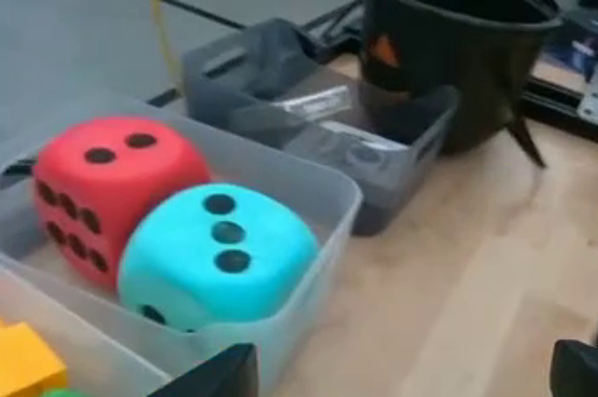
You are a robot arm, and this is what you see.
Query: Suppose an object were set at the exact midpoint of the teal die at pixel (224, 248) and the yellow brick at pixel (14, 370). Would it show up left of the teal die at pixel (224, 248) in the image?
Result: yes
Query: If the camera image were flipped horizontally, on which side of the red die at pixel (119, 162) would the teal die at pixel (224, 248) appear, right or left?
Result: left
Query: If this photo were flipped top-to-bottom, which side of the yellow brick at pixel (14, 370) would the red die at pixel (119, 162) be on: right or left?
Result: right
